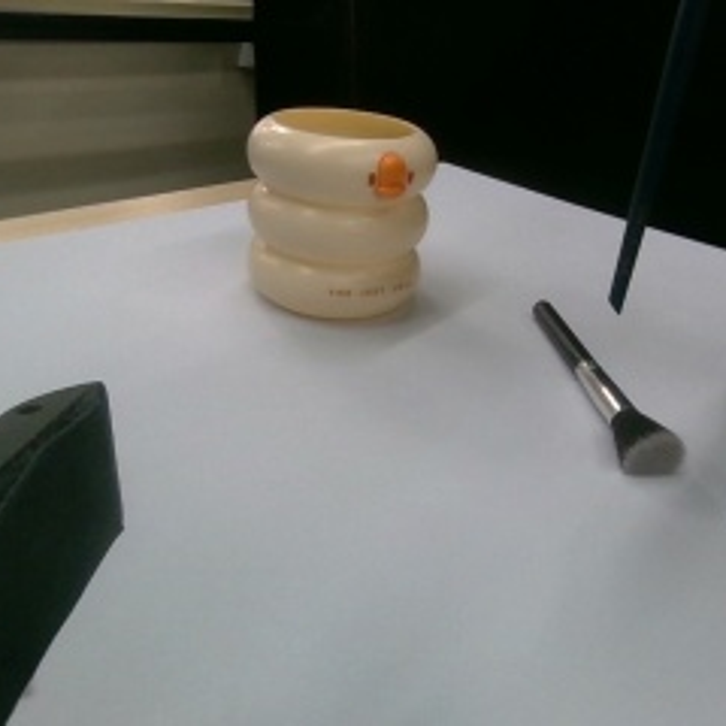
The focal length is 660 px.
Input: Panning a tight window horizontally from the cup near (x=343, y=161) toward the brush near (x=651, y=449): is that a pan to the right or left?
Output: right
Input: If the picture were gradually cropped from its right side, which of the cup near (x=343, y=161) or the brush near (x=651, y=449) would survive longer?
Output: the cup
